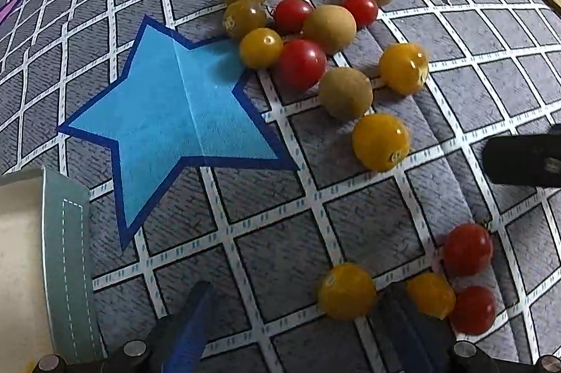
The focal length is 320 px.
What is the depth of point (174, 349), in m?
0.075
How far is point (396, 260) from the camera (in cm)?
12.7
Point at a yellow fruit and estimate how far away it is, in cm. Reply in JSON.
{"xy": [430, 290], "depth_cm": 10.8}
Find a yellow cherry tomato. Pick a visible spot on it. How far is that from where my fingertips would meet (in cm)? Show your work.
Where the fingertips would meet: pixel (297, 286), depth ≈ 13.1 cm
Yellow cherry tomato: pixel (382, 140), depth ≈ 11.9 cm
Ahead = object depth - fingertip depth = 11.9 - 13.1 = -1.2 cm
Right of the fingertips ≈ 3.3 cm
Down from the fingertips ≈ -6.0 cm
Straight-line distance = √(ahead² + right² + down²) = √((-1.2)² + 3.3² + (-6.0)²) = 7.0 cm
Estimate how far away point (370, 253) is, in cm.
12.8
